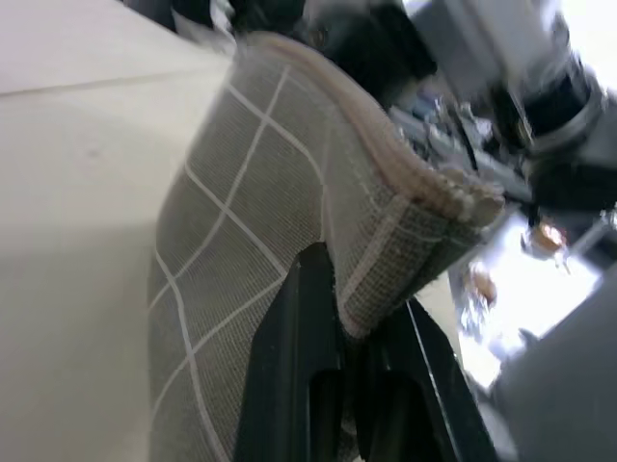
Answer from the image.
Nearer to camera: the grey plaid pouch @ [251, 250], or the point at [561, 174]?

grey plaid pouch @ [251, 250]

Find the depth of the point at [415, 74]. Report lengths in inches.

6.1

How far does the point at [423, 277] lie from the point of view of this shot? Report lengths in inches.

2.4

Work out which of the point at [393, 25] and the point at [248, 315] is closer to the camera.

point at [248, 315]

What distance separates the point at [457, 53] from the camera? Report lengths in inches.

5.6

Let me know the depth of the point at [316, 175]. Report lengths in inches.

3.9

